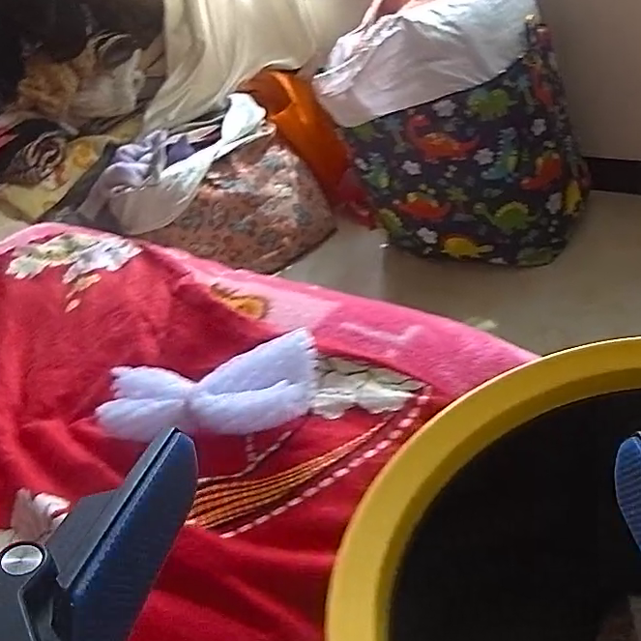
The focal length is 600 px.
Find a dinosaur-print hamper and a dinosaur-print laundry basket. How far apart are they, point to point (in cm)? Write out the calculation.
Dinosaur-print hamper: pixel (483, 171), depth ≈ 117.7 cm
Dinosaur-print laundry basket: pixel (446, 98), depth ≈ 109.6 cm
Offset across the image ≈ 15.2 cm
Depth offset = 117.7 − 109.6 = 8.1 cm
Straight-line distance = √(offset across the image² + depth offset²) = √(15.2² + 8.1²) = 17.2 cm
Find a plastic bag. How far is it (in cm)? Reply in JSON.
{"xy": [435, 49], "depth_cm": 106.3}
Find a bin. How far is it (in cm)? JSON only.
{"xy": [488, 551], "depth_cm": 27.9}
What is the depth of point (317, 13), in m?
1.689
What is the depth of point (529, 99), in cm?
114.7
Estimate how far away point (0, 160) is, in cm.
144.3
